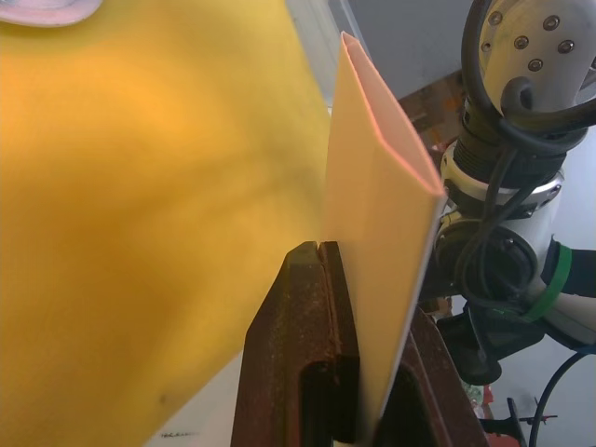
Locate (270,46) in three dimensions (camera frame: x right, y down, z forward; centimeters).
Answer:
(-2.0, -14.9, 31.4)

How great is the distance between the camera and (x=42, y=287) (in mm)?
113

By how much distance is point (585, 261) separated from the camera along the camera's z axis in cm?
26.6

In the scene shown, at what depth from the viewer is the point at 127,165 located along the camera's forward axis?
153 millimetres

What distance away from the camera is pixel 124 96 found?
0.536 feet

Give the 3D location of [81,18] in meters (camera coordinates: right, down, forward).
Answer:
(-0.084, -0.080, 0.145)

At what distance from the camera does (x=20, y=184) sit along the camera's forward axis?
117 mm

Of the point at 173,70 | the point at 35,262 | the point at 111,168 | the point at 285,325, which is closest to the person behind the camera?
the point at 285,325

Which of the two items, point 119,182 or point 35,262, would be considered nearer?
point 35,262

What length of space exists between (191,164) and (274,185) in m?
0.073

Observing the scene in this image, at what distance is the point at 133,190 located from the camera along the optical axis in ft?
0.498

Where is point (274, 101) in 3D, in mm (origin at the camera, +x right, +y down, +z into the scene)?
(-15, -92, 286)

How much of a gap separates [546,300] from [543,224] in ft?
0.237

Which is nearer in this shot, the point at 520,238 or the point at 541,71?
the point at 541,71

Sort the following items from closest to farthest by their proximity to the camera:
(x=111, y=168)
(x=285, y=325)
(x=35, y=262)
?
(x=285, y=325), (x=35, y=262), (x=111, y=168)

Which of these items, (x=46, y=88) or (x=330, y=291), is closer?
(x=330, y=291)

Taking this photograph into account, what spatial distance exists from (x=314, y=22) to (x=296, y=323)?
48.2 cm

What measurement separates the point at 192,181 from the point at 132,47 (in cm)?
7.0

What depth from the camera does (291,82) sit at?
328mm

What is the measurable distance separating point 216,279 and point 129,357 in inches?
2.19

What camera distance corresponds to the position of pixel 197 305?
0.161 m

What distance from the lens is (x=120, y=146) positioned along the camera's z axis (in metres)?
0.153
